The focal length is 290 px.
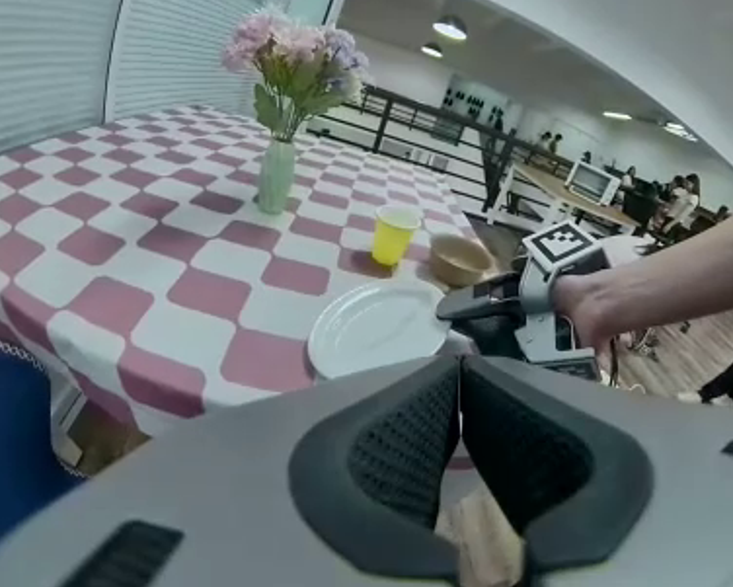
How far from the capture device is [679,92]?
5.497 feet

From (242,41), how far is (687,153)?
21.111 ft

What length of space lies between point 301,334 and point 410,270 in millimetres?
223

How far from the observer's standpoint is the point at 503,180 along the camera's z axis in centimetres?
294.3

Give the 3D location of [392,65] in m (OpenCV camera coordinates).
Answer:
(0.177, -3.119, 3.309)

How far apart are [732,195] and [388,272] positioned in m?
6.699

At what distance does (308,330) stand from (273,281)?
0.297 feet

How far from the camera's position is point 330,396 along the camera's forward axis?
0.090m

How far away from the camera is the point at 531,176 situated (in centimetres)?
219.1

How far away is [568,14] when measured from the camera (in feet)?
5.107

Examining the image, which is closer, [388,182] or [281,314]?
[281,314]

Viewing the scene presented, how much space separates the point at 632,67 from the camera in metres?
1.697

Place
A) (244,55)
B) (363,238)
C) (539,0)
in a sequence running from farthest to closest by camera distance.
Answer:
(539,0), (363,238), (244,55)

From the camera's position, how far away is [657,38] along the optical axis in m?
1.358

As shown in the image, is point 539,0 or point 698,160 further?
point 698,160

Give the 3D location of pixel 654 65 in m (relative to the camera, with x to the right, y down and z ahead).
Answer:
(3.205, -2.529, 1.587)

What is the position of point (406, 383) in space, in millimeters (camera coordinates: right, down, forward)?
(12, 28, 95)

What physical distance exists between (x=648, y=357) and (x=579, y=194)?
1529 mm

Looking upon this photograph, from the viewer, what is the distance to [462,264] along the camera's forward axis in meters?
0.518

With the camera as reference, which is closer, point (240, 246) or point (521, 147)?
point (240, 246)

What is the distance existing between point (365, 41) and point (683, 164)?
5.959 m

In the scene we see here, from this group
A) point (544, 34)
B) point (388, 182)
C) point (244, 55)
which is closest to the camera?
point (244, 55)

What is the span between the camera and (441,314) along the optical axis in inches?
13.23
